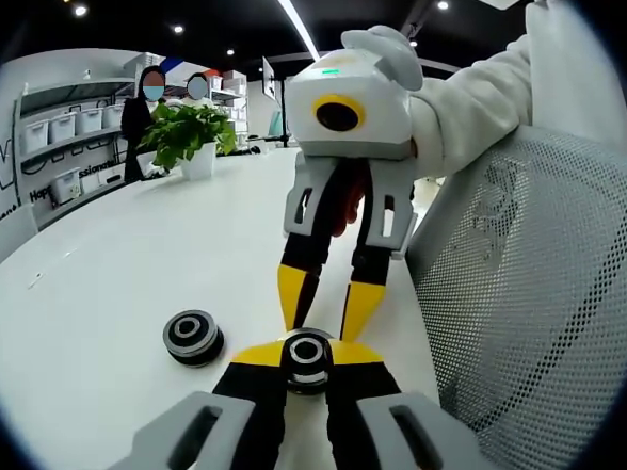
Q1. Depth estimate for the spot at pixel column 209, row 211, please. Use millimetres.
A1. 396 millimetres

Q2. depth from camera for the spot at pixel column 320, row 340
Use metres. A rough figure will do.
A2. 0.12 metres

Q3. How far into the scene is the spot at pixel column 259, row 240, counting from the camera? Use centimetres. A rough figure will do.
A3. 29 centimetres

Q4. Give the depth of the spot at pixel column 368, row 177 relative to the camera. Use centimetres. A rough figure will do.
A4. 14 centimetres

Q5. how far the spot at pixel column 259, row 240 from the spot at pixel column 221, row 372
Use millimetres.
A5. 187 millimetres

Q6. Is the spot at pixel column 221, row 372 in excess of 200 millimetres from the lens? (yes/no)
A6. No

